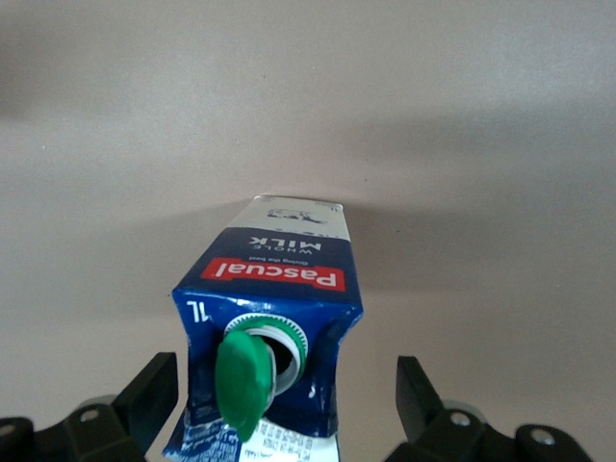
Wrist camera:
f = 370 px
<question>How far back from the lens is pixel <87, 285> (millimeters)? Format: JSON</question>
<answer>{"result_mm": 343}</answer>
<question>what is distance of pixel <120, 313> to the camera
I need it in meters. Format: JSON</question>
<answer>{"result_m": 0.350}</answer>
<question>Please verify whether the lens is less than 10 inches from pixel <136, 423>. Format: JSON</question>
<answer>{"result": true}</answer>
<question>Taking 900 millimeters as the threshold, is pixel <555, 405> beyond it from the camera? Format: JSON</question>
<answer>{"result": false}</answer>
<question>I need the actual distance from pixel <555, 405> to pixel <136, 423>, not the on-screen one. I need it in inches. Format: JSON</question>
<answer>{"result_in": 16.1}</answer>
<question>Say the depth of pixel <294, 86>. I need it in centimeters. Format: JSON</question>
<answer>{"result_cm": 28.9}</answer>
